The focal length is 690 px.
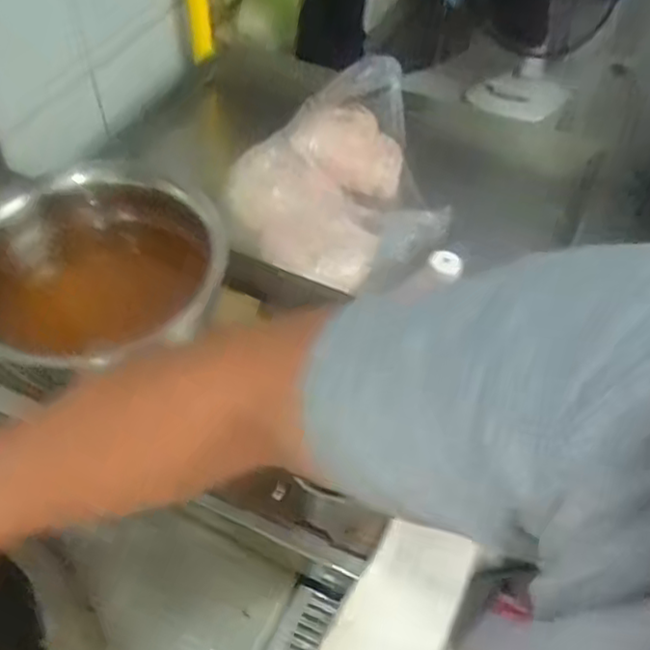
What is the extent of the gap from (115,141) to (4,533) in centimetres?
131.4

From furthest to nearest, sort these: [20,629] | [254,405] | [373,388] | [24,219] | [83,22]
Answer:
[83,22] > [24,219] > [20,629] > [254,405] > [373,388]

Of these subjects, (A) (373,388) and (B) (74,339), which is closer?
(A) (373,388)

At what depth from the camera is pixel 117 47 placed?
1.370m

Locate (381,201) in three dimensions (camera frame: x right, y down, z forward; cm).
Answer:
(8.5, -18.5, 108.2)

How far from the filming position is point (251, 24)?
1.424 m

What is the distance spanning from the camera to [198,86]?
1393 millimetres

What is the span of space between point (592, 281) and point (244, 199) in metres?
0.762

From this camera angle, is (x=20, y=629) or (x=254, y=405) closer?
(x=254, y=405)

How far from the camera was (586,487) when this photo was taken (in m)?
0.205

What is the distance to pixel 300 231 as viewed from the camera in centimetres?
95.2

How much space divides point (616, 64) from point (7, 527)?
72.20 inches

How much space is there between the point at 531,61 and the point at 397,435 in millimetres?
1593

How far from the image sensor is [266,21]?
140.6 centimetres

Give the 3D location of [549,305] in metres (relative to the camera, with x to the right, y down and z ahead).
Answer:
(0.073, -0.006, 0.228)

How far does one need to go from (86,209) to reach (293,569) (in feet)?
1.496

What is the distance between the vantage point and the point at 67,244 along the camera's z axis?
78.3 centimetres

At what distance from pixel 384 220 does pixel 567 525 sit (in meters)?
0.811

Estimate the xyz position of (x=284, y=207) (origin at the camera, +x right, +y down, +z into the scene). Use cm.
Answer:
(-5.6, -15.6, 95.9)

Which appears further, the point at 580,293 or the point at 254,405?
the point at 254,405

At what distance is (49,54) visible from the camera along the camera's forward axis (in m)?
1.434

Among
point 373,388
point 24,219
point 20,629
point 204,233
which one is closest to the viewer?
point 373,388

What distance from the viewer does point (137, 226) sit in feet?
2.744
